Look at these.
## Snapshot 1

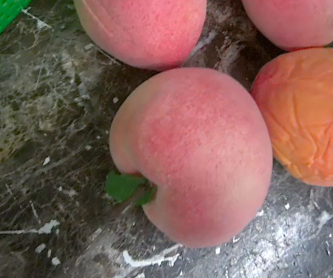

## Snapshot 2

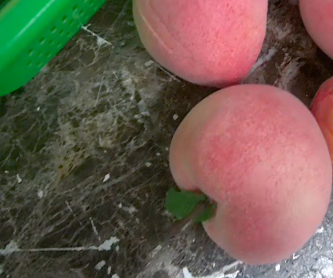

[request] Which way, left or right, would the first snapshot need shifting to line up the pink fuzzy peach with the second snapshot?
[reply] right
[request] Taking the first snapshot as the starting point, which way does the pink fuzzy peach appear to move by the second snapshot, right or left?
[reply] right
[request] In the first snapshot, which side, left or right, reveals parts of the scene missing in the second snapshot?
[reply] right
